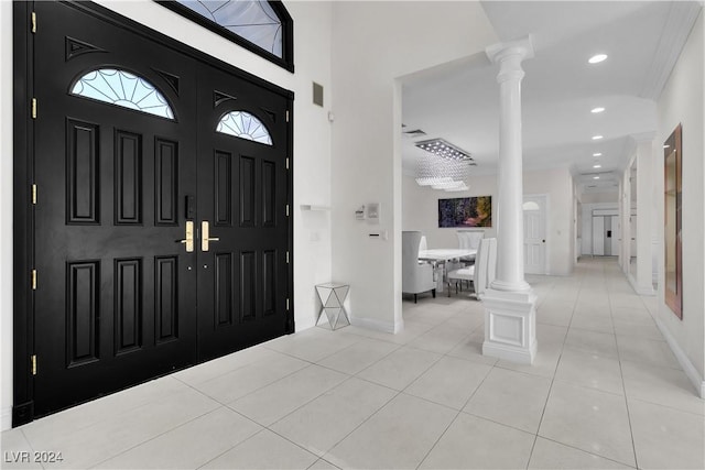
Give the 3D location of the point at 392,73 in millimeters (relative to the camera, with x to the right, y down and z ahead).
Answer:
(463, -1866, 3811)

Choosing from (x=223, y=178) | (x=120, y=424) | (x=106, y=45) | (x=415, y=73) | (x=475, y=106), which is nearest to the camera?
(x=120, y=424)

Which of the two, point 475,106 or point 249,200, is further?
point 475,106

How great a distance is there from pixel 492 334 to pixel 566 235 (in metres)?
6.88

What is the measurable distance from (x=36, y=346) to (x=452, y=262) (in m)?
6.84

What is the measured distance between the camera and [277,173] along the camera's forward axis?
3.59 m

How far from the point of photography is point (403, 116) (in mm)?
5238

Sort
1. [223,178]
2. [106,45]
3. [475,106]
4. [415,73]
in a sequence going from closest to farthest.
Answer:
1. [106,45]
2. [223,178]
3. [415,73]
4. [475,106]

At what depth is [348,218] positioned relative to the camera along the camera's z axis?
4.15 meters

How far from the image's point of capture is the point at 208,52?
3012 millimetres

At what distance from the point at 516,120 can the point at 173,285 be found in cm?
339

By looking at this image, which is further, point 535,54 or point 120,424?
point 535,54

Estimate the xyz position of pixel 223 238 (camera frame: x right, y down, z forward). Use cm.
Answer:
(-121, 3, 310)

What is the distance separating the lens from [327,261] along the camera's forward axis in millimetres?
4281

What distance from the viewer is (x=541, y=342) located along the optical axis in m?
3.48

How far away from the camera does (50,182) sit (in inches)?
84.2

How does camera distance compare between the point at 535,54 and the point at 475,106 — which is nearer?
the point at 535,54

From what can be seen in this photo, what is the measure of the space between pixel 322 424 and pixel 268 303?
1.74m

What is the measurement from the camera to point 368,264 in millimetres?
4016

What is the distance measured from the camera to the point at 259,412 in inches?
84.4

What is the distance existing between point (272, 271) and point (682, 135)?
3.97 meters

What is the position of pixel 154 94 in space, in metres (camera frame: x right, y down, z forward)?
(-1.60, -1.14, 2.68)

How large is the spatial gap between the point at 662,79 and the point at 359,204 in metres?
3.51
